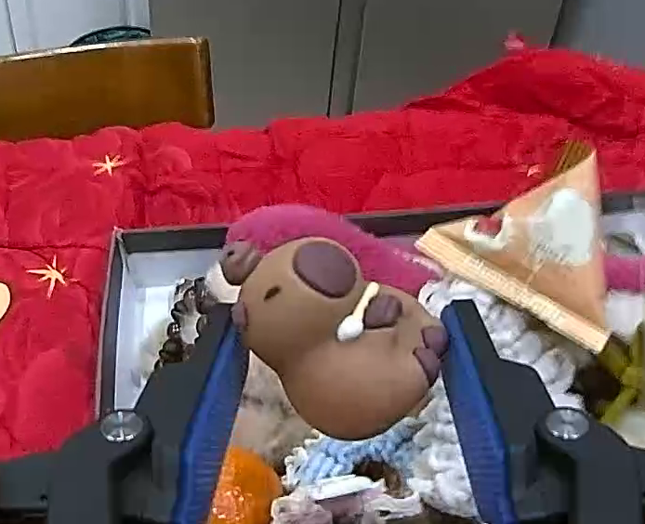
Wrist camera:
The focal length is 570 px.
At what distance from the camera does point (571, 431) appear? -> 7.9 centimeters.
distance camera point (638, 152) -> It's 37.0 centimeters away.
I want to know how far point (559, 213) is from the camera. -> The depth is 15.0 centimeters.
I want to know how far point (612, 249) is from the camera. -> The camera is 29.4 centimeters from point (612, 249).
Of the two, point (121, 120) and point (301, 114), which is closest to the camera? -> The nearer one is point (121, 120).
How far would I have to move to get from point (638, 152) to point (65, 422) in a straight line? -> approx 40.0 centimeters
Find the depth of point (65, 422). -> Roughly 22.3 centimeters from the viewpoint.
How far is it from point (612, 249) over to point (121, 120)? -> My estimate is 36.5 centimeters.
